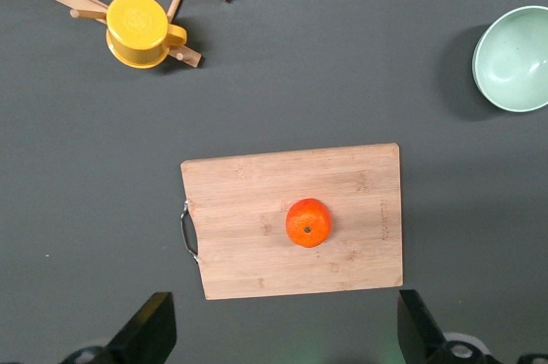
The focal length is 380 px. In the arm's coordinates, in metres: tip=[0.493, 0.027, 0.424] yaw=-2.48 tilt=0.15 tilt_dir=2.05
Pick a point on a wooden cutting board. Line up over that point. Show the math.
Wooden cutting board: at (241, 196)
Where the gripper would land: (311, 147)
Error right in the image ≈ -0.111 m
Error up in the image ≈ -0.073 m
Image right, in the arm's axes = (cos(yaw), sin(yaw)) = (cos(-2.48), sin(-2.48)) = (-0.789, -0.614)
Image up, in the arm's axes = (-sin(yaw), cos(yaw)) = (0.614, -0.789)
Move = error right × image right + error up × image up = -0.111 × (-0.789, -0.614) + (-0.073) × (0.614, -0.789) = (0.043, 0.126) m
Target = tip + move = (0.493, 0.027) + (0.043, 0.126) = (0.536, 0.153) m
Distance to move = √(0.043² + 0.126²) = 0.133 m
Lined up to begin with (within 0.02 m)? 0.133 ≥ 0.02, so no
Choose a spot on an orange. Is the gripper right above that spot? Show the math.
Orange: at (309, 223)
Where the gripper would land: (311, 147)
Error right in the image ≈ -0.004 m
Error up in the image ≈ -0.098 m
Image right, in the arm's axes = (cos(yaw), sin(yaw)) = (cos(-2.48), sin(-2.48)) = (-0.789, -0.614)
Image up, in the arm's axes = (-sin(yaw), cos(yaw)) = (0.614, -0.789)
Move = error right × image right + error up × image up = -0.004 × (-0.789, -0.614) + (-0.098) × (0.614, -0.789) = (-0.057, 0.080) m
Target = tip + move = (0.493, 0.027) + (-0.057, 0.080) = (0.436, 0.107) m
Distance to move = √((-0.057)² + 0.080²) = 0.098 m
Lined up (within 0.02 m)? 0.098 ≥ 0.02, so no
